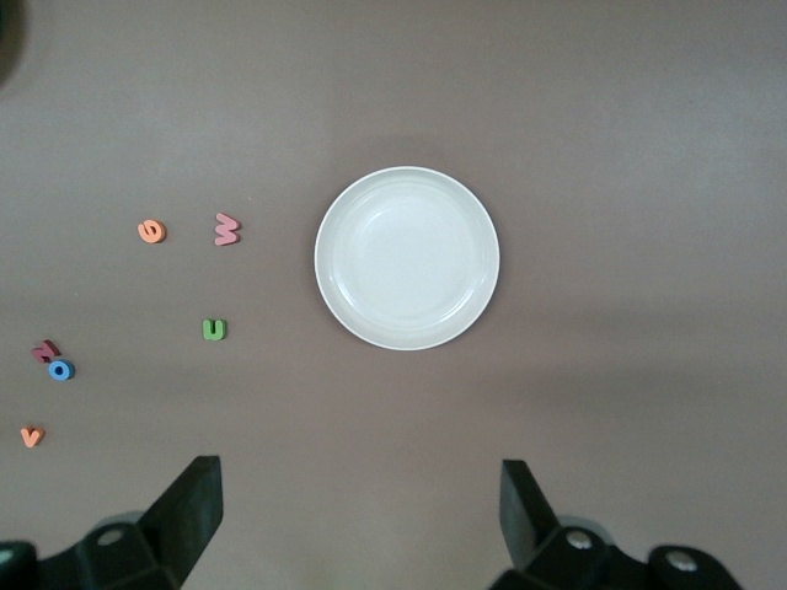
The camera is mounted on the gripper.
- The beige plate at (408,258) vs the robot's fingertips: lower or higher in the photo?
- In the photo, the beige plate at (408,258) appears higher than the robot's fingertips.
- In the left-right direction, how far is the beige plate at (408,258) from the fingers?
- Probably 2.8 cm to the right.
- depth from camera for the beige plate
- Estimated at 52.9 cm.
